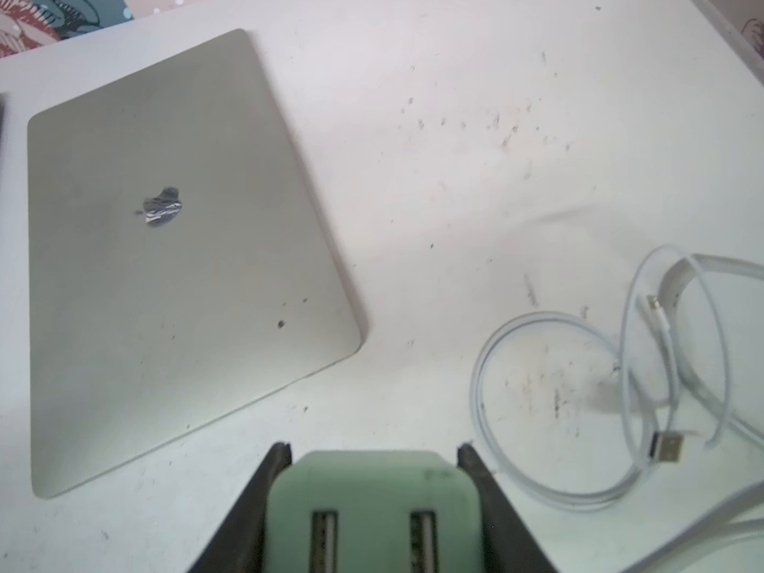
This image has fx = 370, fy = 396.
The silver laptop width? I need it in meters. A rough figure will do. 0.22 m.
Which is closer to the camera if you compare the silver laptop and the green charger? The green charger.
